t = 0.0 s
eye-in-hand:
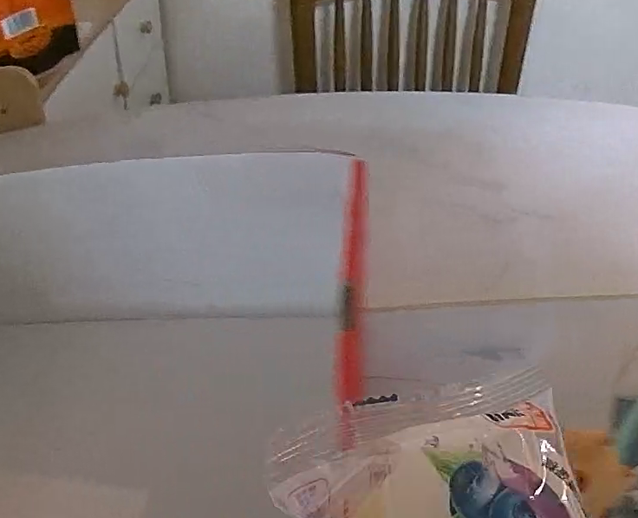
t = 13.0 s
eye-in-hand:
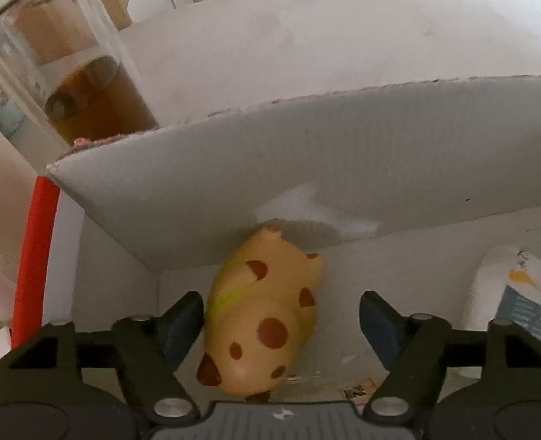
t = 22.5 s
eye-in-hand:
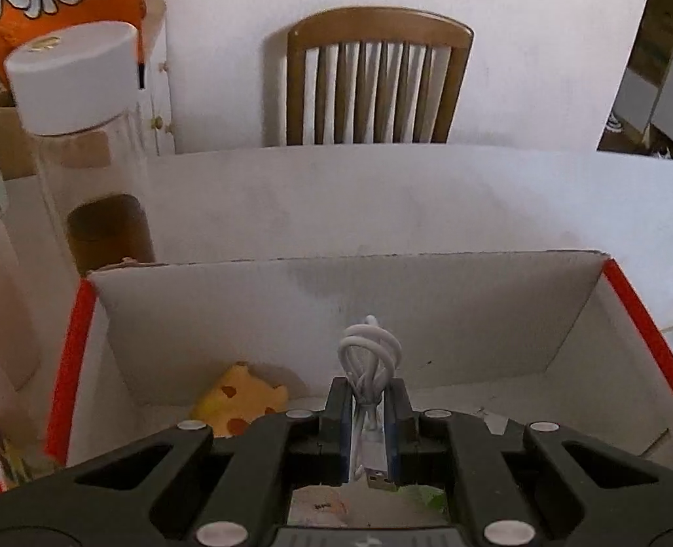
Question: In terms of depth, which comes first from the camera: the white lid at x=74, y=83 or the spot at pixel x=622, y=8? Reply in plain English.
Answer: The closer one is the white lid at x=74, y=83.

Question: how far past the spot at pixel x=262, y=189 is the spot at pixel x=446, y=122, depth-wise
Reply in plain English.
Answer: Roughly 0.698 m farther from the camera.

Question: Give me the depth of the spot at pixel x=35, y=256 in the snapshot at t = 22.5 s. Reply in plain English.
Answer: Maybe 0.365 m.

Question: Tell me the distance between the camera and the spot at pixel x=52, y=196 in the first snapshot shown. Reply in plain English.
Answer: 0.342 m, roughly.

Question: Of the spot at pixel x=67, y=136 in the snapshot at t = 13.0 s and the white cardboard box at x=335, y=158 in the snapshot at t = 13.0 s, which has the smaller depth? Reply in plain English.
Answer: The white cardboard box at x=335, y=158 in the snapshot at t = 13.0 s is nearer the lens.

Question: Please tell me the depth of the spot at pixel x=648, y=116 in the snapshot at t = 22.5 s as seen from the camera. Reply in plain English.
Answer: It's about 2.338 m away.

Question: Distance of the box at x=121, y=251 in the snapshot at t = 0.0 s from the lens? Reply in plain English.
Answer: It's 0.363 m away.

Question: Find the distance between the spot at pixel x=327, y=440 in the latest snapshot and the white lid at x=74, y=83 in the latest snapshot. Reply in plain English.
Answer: They're about 0.190 m apart.

